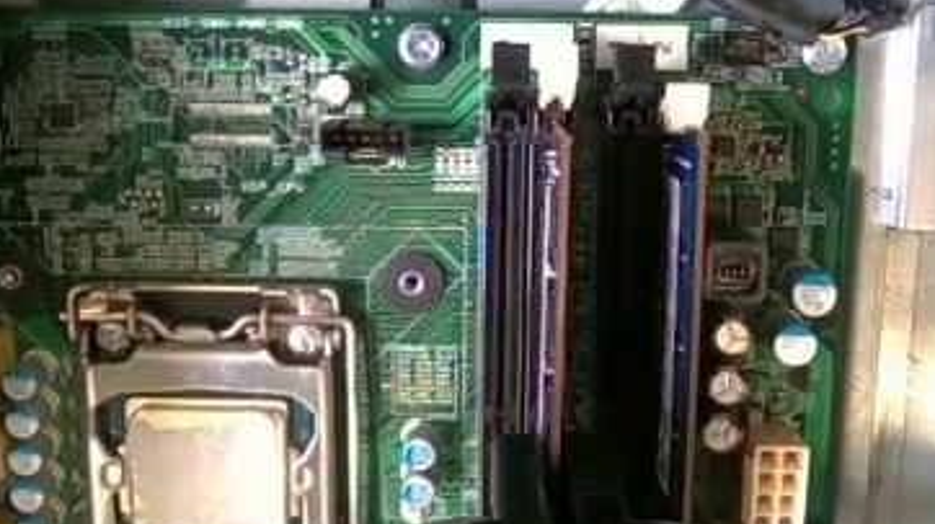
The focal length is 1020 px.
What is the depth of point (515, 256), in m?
0.162
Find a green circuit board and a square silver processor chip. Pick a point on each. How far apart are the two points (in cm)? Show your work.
Green circuit board: at (125, 148), depth ≈ 18.6 cm
Square silver processor chip: at (205, 494), depth ≈ 19.2 cm
Difference in the image plane ≈ 6.6 cm
Depth difference = 19.2 − 18.6 = 0.6 cm
Straight-line distance = √(difference in the image plane² + depth difference²) = √(6.6² + 0.6²) = 6.6 cm
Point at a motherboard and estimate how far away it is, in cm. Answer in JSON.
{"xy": [55, 313], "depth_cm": 19.1}
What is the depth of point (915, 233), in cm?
20.4
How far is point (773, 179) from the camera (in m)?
0.187
